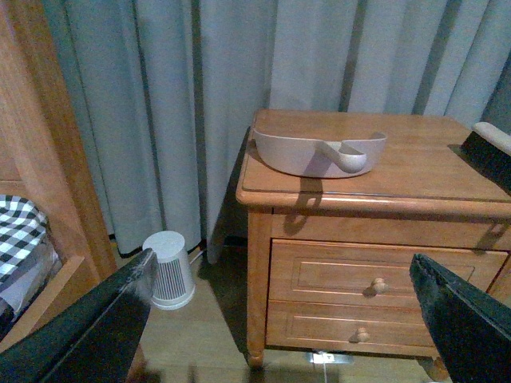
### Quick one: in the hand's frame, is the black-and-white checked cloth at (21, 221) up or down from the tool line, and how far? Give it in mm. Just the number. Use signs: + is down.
169

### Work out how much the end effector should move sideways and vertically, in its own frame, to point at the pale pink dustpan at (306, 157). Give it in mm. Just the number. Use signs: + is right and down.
66, 113

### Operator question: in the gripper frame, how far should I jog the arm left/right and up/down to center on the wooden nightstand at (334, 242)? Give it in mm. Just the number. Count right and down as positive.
118, 249

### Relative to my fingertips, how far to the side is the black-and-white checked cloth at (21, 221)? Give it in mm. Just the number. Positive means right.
-316

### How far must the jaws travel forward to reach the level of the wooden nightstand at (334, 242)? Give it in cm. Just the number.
32.3

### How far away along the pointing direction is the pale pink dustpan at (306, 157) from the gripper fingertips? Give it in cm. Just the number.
34.8

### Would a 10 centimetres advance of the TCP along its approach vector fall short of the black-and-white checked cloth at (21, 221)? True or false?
True

